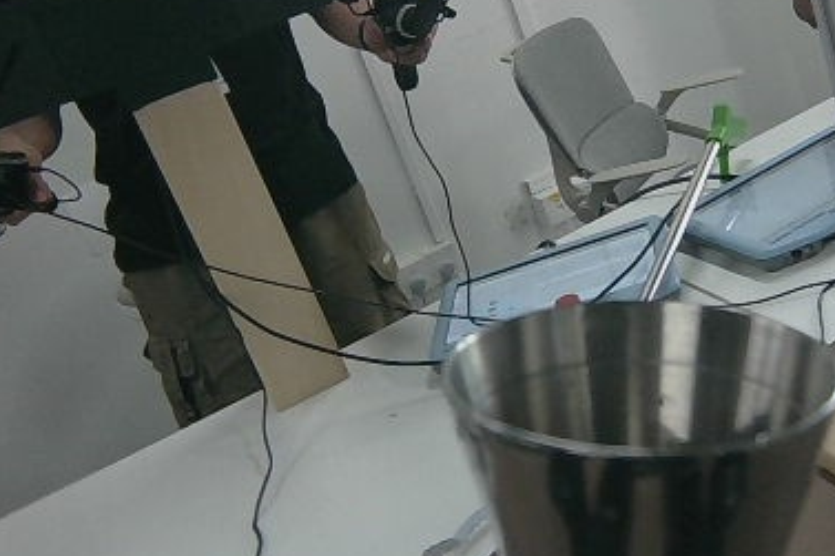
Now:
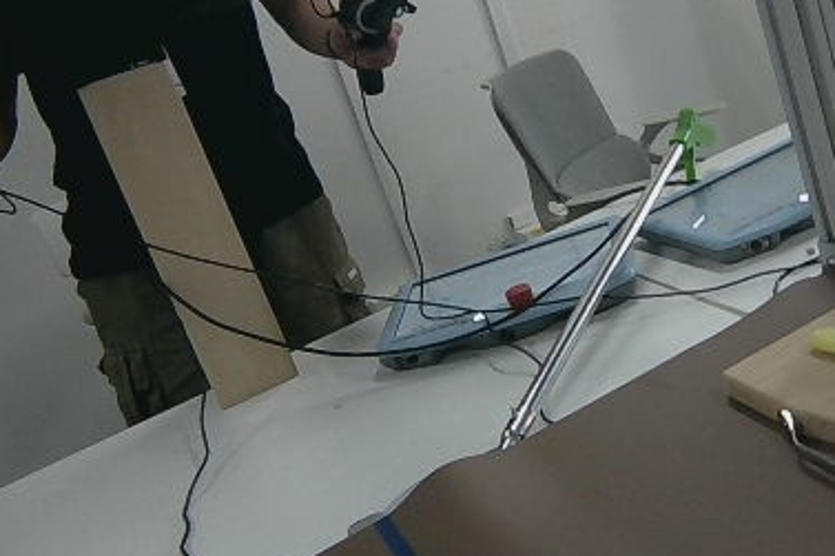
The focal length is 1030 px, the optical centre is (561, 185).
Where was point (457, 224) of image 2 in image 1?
[475, 188]
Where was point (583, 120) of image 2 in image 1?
[602, 89]
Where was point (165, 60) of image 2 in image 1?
[216, 78]
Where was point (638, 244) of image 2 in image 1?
[680, 248]
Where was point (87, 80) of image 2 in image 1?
[142, 102]
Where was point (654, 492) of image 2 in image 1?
out of view
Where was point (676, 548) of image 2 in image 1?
out of view
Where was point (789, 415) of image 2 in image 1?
out of view
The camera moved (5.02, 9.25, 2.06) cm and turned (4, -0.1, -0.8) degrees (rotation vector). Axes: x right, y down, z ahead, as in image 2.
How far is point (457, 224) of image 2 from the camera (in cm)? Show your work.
Same point in image 1: (475, 188)
Lens distortion: small
With the camera's turn undone = (475, 188) rotated by (-4, 0.1, 0.8) degrees = (476, 259)
Parallax in y = 259 - 224 = 35 px
Pixels from centre = 259 - 185 = 74 px
Depth = (focal length × move down - pixels from centre × move ahead) / parallax = (1030 × 9.25 - 74 × 2.06) / 35 = (9527.5 - 152.44) / 35 = 9375.06 / 35 = 267.9 cm
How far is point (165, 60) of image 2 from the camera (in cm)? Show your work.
Same point in image 1: (216, 78)
Lens distortion: small
With the camera's turn undone = (216, 78) rotated by (-4, 0.1, 0.8) degrees = (221, 146)
Parallax in y = 146 - 60 = 86 px
Pixels from centre = 146 - 185 = -39 px
Depth = (focal length × move down - pixels from centre × move ahead) / parallax = (1030 × 9.25 - (-39) × 2.06) / 86 = (9527.5 - (-80.34)) / 86 = 9607.84 / 86 = 111.7 cm
